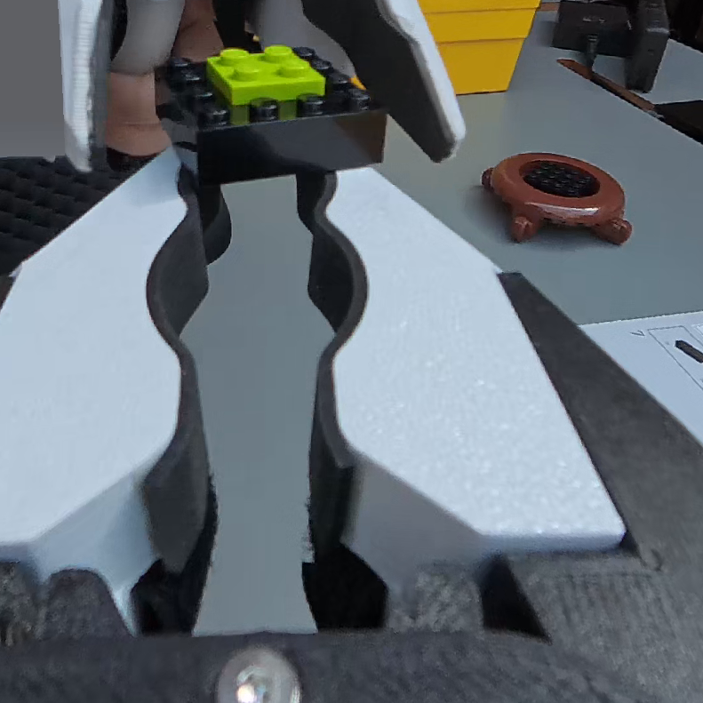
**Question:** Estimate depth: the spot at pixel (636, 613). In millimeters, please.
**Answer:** 68mm.

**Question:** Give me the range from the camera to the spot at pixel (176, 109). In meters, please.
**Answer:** 0.109m.

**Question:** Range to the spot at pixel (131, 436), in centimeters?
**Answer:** 7.5cm.

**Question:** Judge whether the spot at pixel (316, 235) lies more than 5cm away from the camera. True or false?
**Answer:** True.

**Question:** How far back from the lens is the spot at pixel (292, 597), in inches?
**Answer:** 10.3in.

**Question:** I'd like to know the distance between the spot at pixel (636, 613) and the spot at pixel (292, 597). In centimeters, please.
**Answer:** 20.7cm.

